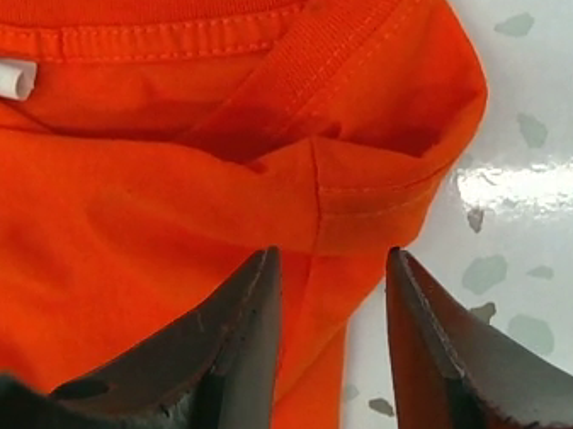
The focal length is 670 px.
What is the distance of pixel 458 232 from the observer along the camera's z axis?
0.685 ft

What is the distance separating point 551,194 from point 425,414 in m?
0.14

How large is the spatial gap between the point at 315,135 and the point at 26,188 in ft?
0.30

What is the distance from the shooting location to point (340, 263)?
200 millimetres

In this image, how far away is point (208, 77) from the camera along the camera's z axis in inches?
7.81

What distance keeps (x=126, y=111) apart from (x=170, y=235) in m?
0.04

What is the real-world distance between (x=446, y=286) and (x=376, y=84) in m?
0.07

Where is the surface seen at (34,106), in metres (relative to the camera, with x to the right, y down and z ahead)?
(-0.076, -0.033, 0.207)

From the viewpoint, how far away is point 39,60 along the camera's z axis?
0.665 feet

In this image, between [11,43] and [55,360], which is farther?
[55,360]

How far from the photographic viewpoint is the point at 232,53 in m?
0.20

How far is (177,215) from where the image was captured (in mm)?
199

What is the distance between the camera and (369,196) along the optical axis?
0.19m

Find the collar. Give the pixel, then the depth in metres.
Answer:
[121, 5], 0.194 metres

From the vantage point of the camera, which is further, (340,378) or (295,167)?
(340,378)

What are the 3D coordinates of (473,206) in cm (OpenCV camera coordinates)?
(5.8, -0.2, 20.5)

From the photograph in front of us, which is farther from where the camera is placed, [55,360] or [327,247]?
[55,360]

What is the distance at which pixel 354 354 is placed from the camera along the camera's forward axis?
0.753 ft
